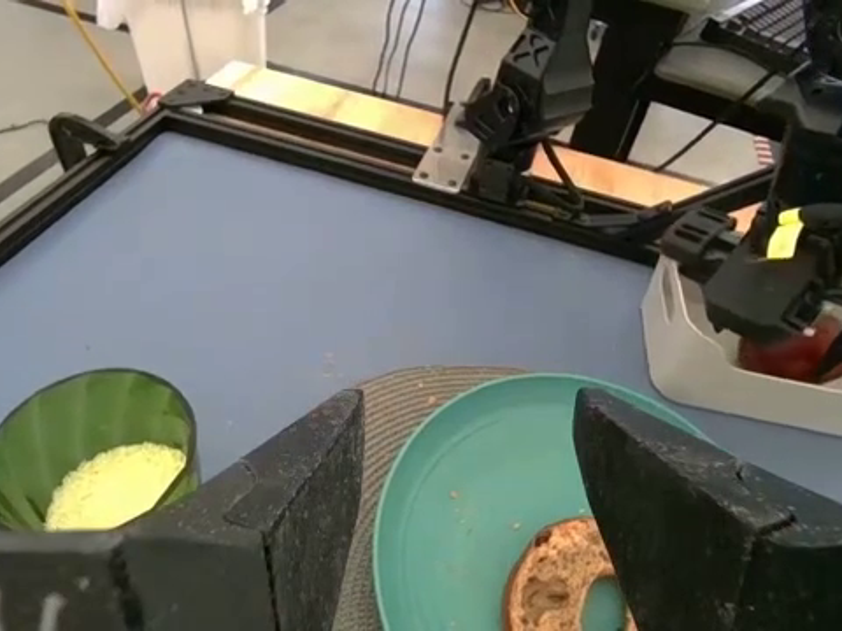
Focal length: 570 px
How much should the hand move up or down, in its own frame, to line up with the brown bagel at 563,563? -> It's 7.3 inches down in the gripper's frame.
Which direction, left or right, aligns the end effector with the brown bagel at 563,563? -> Right, judging by the image.
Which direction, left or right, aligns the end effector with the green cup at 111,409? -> Left, judging by the image.
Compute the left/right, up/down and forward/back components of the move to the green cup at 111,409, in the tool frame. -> The gripper should go 6.8 inches left, 3.4 inches down and 6.4 inches forward.
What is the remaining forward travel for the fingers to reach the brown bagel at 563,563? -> 6.4 inches along the approach axis.
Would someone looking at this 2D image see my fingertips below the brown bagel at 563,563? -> No.
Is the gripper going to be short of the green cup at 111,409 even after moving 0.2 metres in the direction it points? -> no
